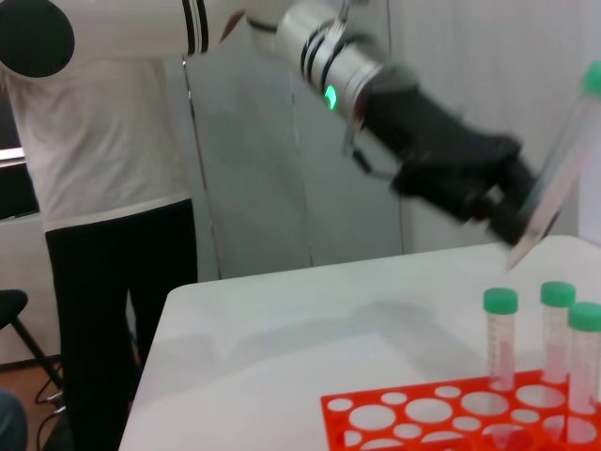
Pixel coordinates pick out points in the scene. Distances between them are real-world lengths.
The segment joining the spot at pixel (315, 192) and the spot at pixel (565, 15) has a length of 1.21 meters.
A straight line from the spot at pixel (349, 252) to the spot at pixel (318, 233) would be 0.14 meters long.
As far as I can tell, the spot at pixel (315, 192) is 2.14 meters from the camera.
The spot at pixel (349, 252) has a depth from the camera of 2.19 meters.
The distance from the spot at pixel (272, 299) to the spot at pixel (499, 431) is 0.39 meters.
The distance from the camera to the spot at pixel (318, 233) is 2.18 meters.
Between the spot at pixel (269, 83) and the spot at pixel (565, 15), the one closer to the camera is the spot at pixel (565, 15).
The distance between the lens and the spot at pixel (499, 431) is 0.35 meters.
